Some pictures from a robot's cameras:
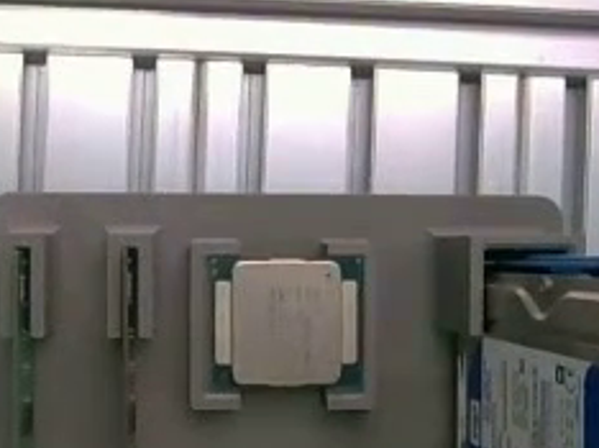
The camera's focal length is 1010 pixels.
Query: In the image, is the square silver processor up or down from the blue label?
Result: Up
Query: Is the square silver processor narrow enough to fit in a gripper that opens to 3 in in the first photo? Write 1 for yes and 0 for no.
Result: 1
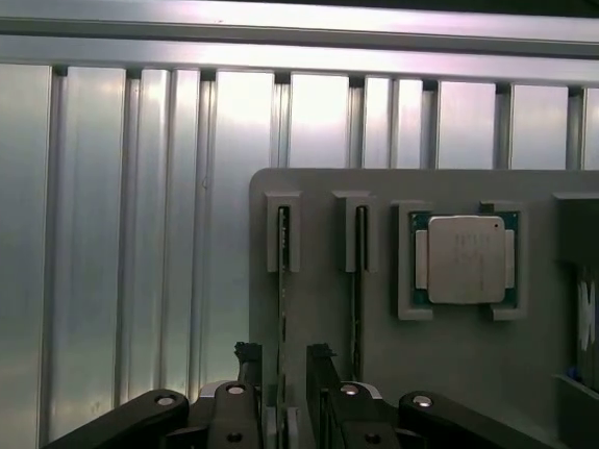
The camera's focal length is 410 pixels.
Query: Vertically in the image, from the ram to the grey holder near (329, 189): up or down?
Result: Up
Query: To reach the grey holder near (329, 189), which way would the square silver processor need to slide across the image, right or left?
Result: Left
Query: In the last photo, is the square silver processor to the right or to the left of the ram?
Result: Right
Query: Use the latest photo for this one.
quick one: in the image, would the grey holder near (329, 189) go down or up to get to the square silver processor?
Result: Down
